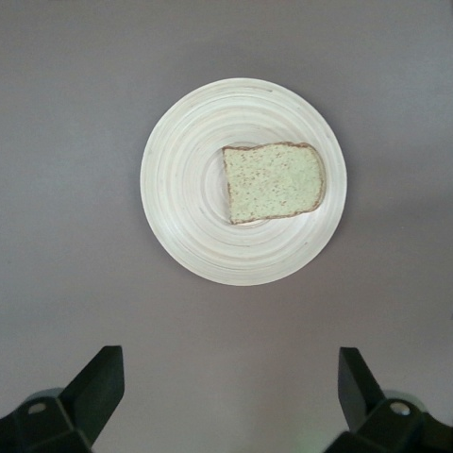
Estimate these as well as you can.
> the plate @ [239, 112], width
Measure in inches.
12.0 inches
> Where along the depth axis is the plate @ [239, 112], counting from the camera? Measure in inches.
20.9 inches
